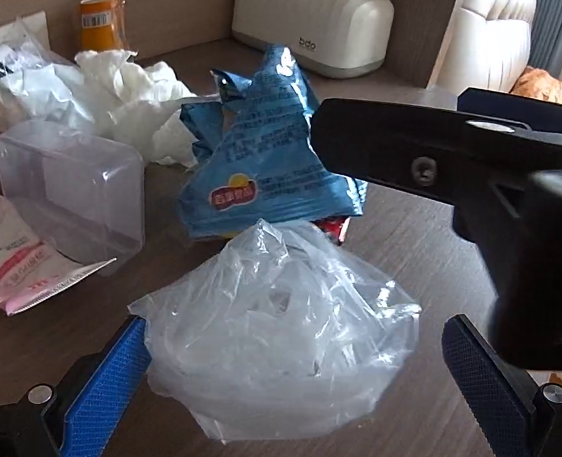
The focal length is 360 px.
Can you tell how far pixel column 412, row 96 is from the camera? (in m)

0.346 m, roughly.

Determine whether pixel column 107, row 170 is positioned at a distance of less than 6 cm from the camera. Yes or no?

No.

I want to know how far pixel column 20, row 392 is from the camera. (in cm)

Estimated at 11.0 cm.

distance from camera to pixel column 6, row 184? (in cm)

It's 14.7 cm away.

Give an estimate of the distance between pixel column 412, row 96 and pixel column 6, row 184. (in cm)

Best guess: 36.9 cm.

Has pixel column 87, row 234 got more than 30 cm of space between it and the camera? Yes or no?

No.

